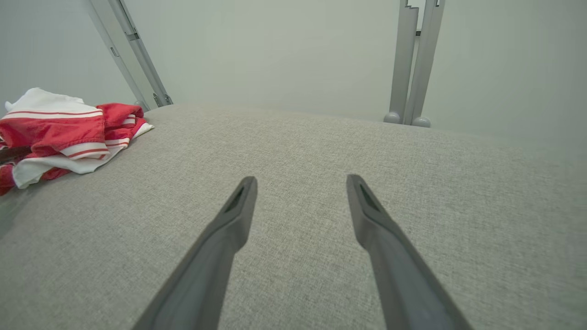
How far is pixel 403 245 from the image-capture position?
7.3 cm

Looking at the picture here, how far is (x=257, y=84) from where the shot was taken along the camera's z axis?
748 mm

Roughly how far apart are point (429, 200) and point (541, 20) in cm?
42.5

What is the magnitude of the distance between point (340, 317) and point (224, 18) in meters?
0.782

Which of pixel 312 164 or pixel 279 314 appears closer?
pixel 279 314

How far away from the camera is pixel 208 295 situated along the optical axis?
6.1cm

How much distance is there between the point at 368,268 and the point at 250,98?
0.747 meters

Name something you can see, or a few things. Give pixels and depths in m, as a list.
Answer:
- garment [64,133]: 0.279 m

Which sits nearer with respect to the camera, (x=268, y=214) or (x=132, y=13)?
(x=268, y=214)

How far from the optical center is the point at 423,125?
0.539 metres

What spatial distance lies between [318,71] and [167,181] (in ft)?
1.619

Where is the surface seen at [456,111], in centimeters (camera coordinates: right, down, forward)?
(35.7, -11.5, 48.9)

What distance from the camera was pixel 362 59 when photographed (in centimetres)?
53.6

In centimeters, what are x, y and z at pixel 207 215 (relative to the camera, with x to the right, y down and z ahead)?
(-7.7, 4.6, 20.2)

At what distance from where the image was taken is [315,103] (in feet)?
2.204

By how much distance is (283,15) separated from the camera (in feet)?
1.866

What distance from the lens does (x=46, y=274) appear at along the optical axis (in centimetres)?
18.4

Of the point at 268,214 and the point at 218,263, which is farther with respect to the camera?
the point at 268,214
